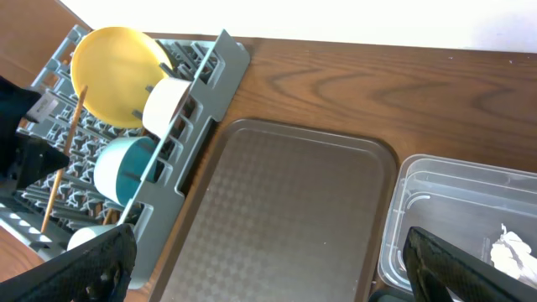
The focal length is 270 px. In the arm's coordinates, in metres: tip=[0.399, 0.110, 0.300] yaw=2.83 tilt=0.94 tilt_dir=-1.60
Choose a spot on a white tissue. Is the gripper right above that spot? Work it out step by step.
White tissue: pixel (513, 260)
Where the gripper would land: (350, 274)
Offset right in the picture ≈ 0.170 m
Offset up in the picture ≈ 0.013 m
Picture right, in the arm's axes = (cos(yaw), sin(yaw)) = (cos(2.83), sin(2.83)) = (-0.952, 0.307)
Picture up, in the arm's axes = (-sin(yaw), cos(yaw)) = (-0.307, -0.952)
Move = offset right × picture right + offset up × picture up = 0.170 × (-0.952, 0.307) + 0.013 × (-0.307, -0.952) = (-0.166, 0.040) m
New position = tip + move = (0.399, 0.110) + (-0.166, 0.040) = (0.233, 0.150) m
Distance to move = √((-0.166)² + 0.040²) = 0.171 m
Lined up (within 0.02 m)? 0.171 ≥ 0.02, so no
